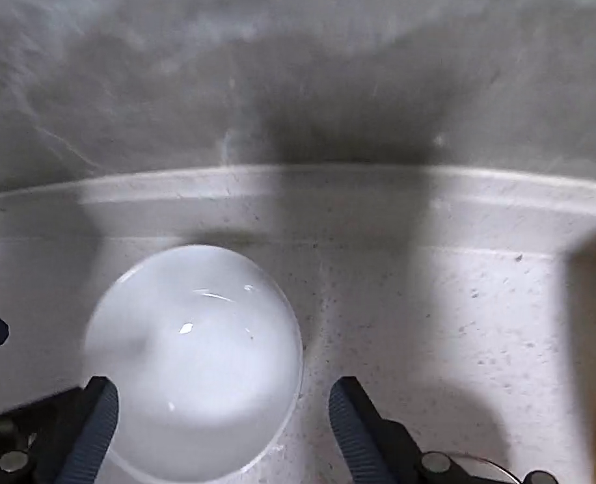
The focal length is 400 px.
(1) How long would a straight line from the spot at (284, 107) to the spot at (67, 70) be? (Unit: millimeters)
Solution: Roughly 117 millimeters.
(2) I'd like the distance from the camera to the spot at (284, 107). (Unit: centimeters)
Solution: It's roughly 19.5 centimeters from the lens.
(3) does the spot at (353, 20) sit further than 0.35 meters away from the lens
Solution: No.
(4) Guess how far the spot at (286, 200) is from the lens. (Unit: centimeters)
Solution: Looks like 25.2 centimeters.
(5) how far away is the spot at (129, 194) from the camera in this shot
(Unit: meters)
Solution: The spot at (129, 194) sits about 0.272 meters away.
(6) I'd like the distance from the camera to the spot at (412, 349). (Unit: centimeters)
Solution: Approximately 22.5 centimeters.
